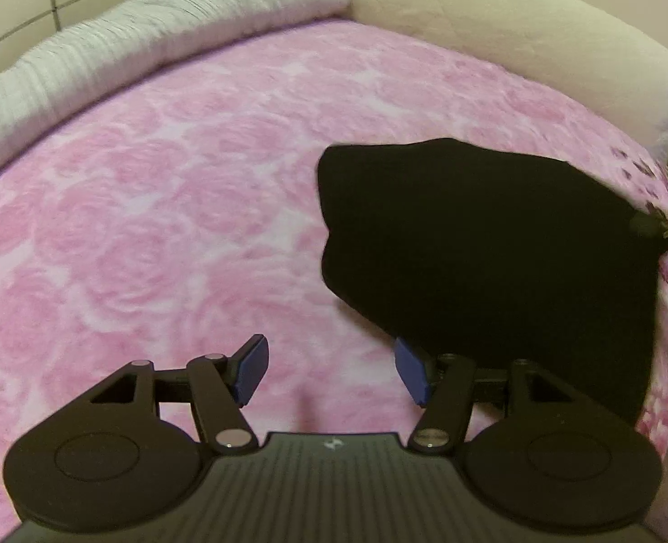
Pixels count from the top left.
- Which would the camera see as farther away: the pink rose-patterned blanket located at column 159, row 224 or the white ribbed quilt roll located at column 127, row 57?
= white ribbed quilt roll
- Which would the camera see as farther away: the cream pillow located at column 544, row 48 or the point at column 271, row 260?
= cream pillow located at column 544, row 48
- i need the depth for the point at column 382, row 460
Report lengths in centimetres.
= 5.7
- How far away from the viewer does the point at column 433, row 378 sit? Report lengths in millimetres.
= 97
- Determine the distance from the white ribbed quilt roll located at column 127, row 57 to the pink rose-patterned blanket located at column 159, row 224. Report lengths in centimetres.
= 50.0
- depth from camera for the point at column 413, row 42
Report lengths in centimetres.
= 78.5
